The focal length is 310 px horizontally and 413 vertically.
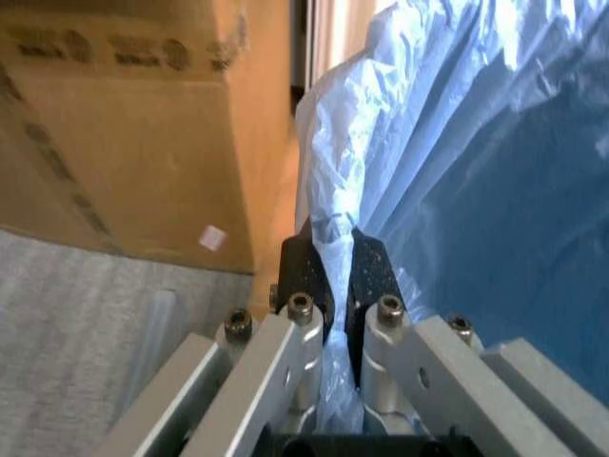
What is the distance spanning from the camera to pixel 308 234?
0.12 meters

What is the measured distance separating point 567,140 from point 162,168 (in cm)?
40.2

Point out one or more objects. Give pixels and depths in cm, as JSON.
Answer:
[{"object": "crinkly light-blue bag", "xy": [457, 152], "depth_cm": 18.8}]

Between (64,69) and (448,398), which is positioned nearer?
(448,398)

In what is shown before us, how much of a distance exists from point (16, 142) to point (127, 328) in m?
0.24

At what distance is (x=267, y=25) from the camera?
433 millimetres

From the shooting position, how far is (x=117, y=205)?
458 mm

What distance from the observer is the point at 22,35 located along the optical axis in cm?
30.3

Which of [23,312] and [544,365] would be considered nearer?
[544,365]

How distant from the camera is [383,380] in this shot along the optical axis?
89 mm

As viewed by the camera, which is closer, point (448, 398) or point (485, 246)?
point (448, 398)

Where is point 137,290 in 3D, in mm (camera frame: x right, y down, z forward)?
(-278, 80, 523)

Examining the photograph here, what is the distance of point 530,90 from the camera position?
16.8 cm

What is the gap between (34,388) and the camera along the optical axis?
446 millimetres

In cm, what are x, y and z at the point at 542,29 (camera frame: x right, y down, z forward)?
(11.9, -7.3, 14.8)

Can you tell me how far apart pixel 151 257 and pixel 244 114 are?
0.932 feet

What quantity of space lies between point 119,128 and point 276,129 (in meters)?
0.27

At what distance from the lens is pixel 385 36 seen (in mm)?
113
